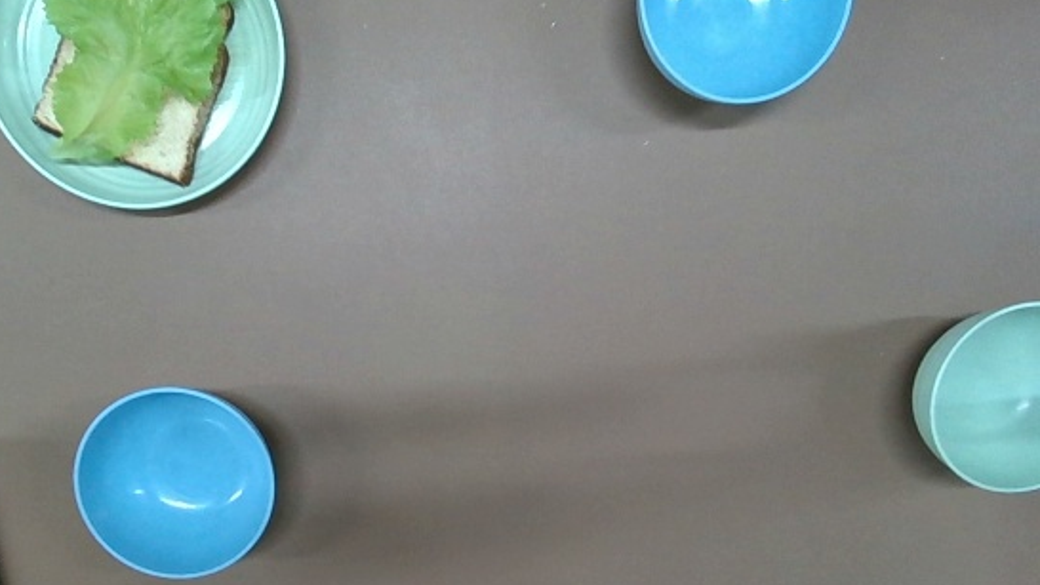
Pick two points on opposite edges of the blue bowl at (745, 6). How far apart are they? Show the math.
Physical size ≈ 13.0 cm
Edge pixels: (639, 15), (848, 15)
Apparent size = 848 − 639 = 209 px
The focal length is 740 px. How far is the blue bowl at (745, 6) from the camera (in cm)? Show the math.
Depth = focal length × physical size ÷ apparent size = 740 × 13.0 ÷ 209 = 46.0 cm
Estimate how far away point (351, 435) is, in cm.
55.0
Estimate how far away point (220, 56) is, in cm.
48.3
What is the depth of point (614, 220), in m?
0.525
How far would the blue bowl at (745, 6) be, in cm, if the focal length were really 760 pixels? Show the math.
Depth = focal length × physical size ÷ apparent size = 760 × 13.0 ÷ 209 = 47.3 cm
